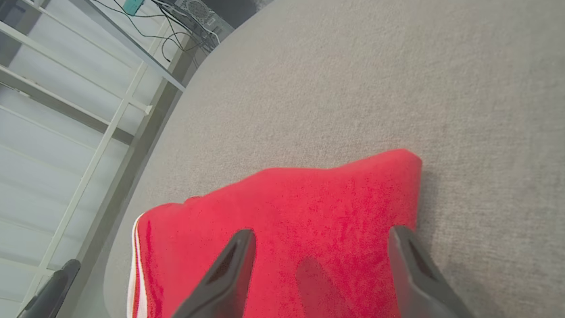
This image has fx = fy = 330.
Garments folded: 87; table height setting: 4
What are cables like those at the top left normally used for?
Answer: They are normally used to carry power or data between devices.
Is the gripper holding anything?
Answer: The gripper's fingers are over the red cloth, but it isn't clear whether they are gripping it.
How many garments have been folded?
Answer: 87 garments have been folded.
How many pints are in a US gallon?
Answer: There are 8 pints in a US gallon.
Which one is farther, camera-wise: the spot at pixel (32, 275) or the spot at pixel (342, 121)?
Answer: the spot at pixel (32, 275)
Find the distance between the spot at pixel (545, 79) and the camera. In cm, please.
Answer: 12.3 cm
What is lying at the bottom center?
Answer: A red cloth item
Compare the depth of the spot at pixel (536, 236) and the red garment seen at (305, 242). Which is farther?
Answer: the red garment seen at (305, 242)
